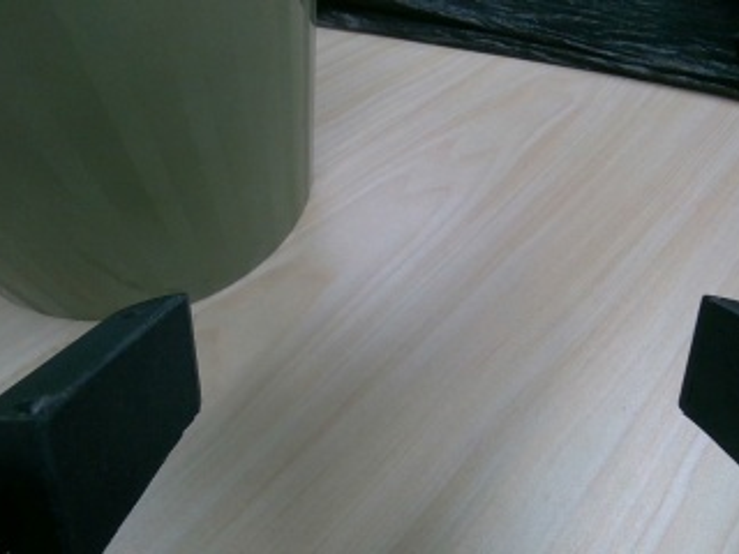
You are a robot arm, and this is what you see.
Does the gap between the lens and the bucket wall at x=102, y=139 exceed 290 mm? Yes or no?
No
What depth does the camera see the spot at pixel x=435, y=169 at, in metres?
Estimated at 0.266 m.
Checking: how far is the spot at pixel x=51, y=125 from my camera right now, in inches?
5.0 in or so.
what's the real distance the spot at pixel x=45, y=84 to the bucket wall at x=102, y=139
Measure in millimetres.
The distance is about 20 mm.
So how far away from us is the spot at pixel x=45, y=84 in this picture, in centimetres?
It's roughly 11.9 cm from the lens.
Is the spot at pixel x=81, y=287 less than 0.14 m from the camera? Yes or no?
No
